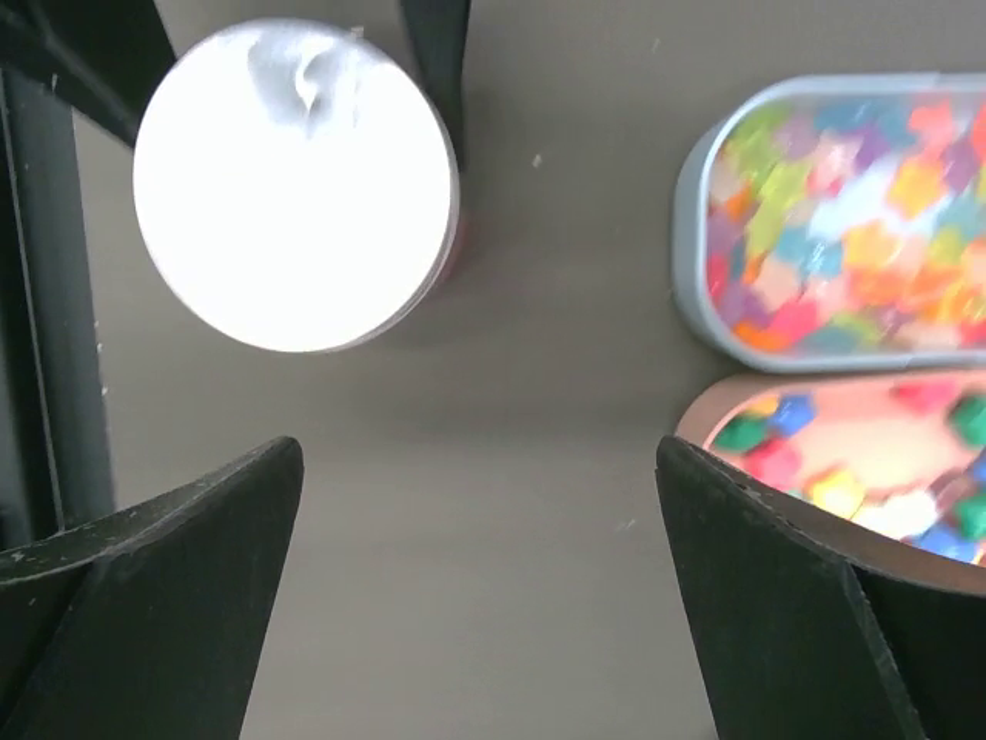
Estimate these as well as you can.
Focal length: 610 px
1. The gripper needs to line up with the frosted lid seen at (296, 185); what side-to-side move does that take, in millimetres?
Left by 48 millimetres.
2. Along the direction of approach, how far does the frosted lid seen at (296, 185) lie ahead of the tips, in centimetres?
About 6.0 centimetres.
